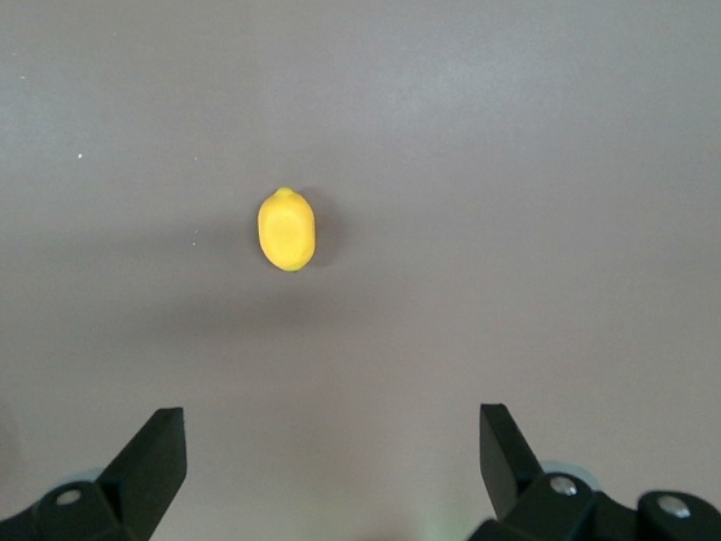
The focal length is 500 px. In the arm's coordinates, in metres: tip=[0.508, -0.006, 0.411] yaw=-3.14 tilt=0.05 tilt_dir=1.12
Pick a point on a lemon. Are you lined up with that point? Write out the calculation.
Lemon: pixel (286, 214)
Where the gripper would land: (361, 225)
Gap right in the image: about -0.076 m
Gap up in the image: about 0.020 m
Image right, in the arm's axes = (cos(yaw), sin(yaw)) = (cos(-3.14), sin(-3.14)) = (-1.000, -0.002)
Image up, in the arm's axes = (-sin(yaw), cos(yaw)) = (0.002, -1.000)
Move = gap right * image right + gap up * image up = -0.076 * (-1.000, -0.002) + 0.020 * (0.002, -1.000) = (0.076, -0.020) m
New position = tip + move = (0.508, -0.006) + (0.076, -0.020) = (0.584, -0.026) m
Distance to move = sqrt(0.076^2 + (-0.020)^2) = 0.079 m
Lined up (within 0.02 m)? 0.079 >= 0.02, so no
